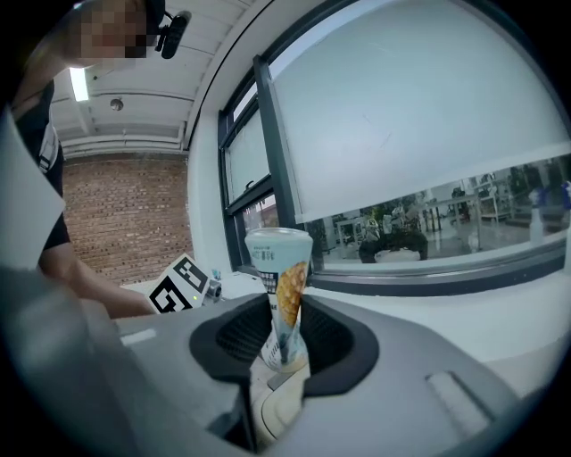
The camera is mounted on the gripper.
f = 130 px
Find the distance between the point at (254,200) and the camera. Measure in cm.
about 100.5 cm

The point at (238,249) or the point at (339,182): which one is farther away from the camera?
the point at (238,249)

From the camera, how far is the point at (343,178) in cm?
about 57.6 cm

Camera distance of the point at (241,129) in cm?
about 112.1 cm

